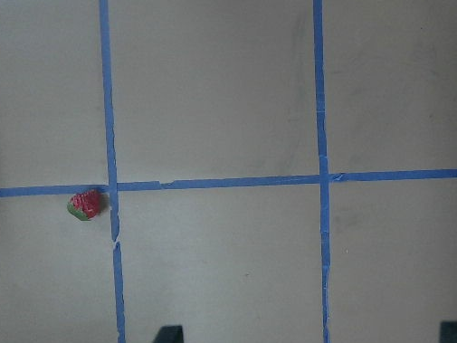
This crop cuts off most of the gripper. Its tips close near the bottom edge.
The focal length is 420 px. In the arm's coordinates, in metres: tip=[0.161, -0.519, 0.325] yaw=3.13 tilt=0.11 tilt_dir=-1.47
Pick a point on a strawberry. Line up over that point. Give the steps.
Strawberry: at (83, 205)
Going straight down, the gripper lands at: (295, 233)
Error right in the picture ≈ -0.229 m
Error up in the picture ≈ 0.039 m
Picture right, in the arm's axes = (cos(yaw), sin(yaw)) = (cos(3.13), sin(3.13)) = (-1.000, 0.012)
Picture up, in the arm's axes = (-sin(yaw), cos(yaw)) = (-0.012, -1.000)
Move = error right * picture right + error up * picture up = -0.229 * (-1.000, 0.012) + 0.039 * (-0.012, -1.000) = (0.229, -0.042) m
Goal = tip + move = (0.161, -0.519) + (0.229, -0.042) = (0.390, -0.561) m
Distance to move = sqrt(0.229^2 + (-0.042)^2) = 0.233 m
Already lined up (within 0.02 m)? 0.233 >= 0.02, so no
